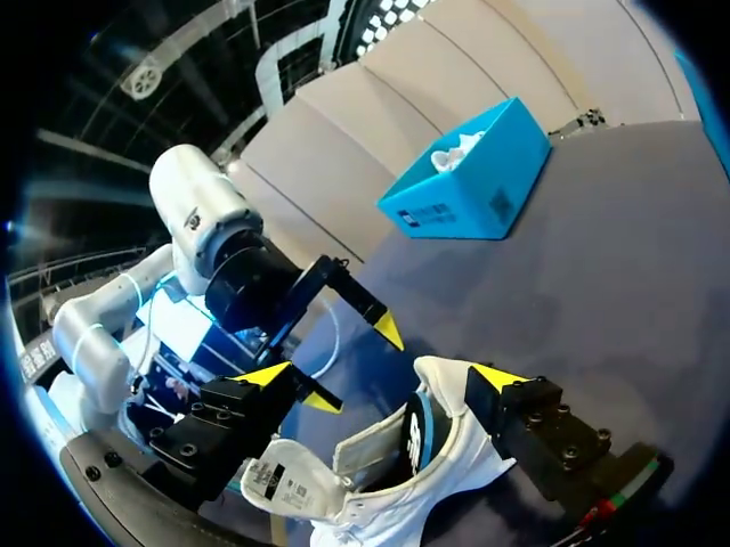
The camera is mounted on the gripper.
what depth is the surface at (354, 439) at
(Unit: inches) 6.4 inches
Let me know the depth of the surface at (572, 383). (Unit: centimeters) 14.5 centimeters
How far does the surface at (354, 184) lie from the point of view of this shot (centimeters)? 169.3 centimeters
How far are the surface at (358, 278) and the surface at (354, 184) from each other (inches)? 44.7 inches
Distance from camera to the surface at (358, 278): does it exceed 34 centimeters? yes
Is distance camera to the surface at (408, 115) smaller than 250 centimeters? yes
